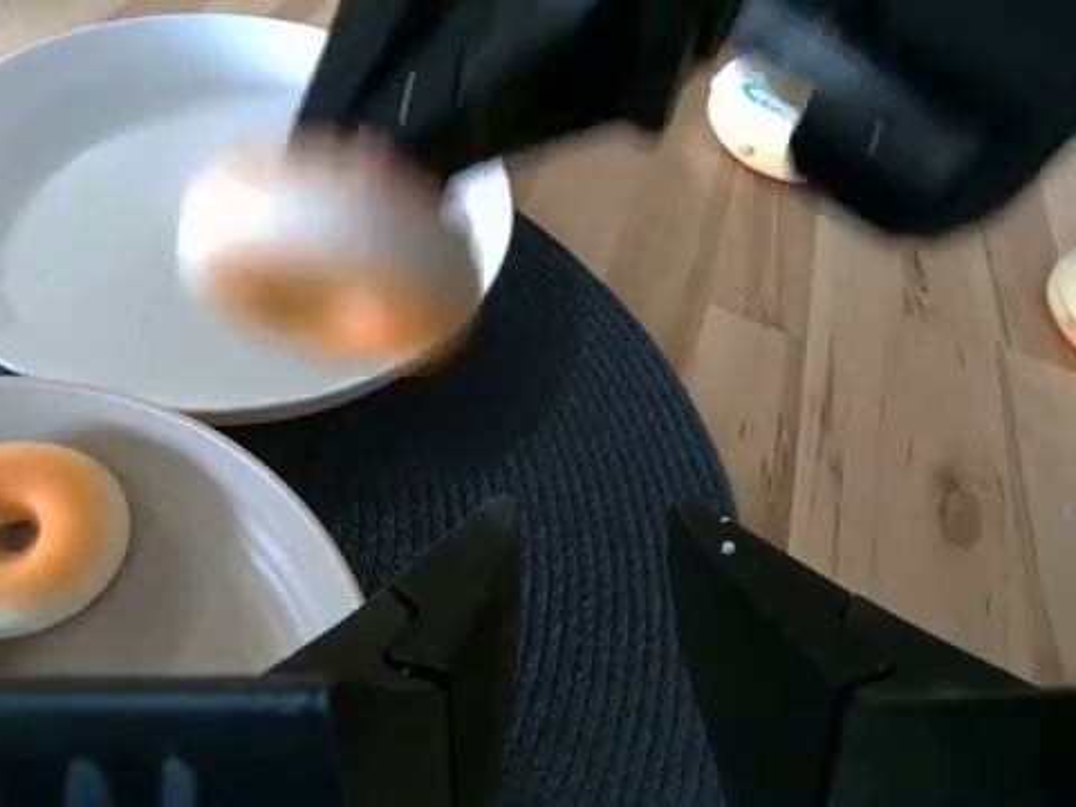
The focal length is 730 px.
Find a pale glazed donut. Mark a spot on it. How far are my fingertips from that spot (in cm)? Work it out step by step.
Where the fingertips would meet: at (610, 538), depth ≈ 11.0 cm
Pale glazed donut: at (7, 530), depth ≈ 17.4 cm
Ahead = object depth - fingertip depth = 17.4 - 11.0 = 6.4 cm
Right of the fingertips ≈ -14.0 cm
Down from the fingertips ≈ 1.0 cm
Distance = √(ahead² + right² + down²) = √(6.4² + (-14.0)² + 1.0²) = 15.4 cm
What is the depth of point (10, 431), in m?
0.19
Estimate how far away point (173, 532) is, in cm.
19.2
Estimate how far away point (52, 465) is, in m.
0.18
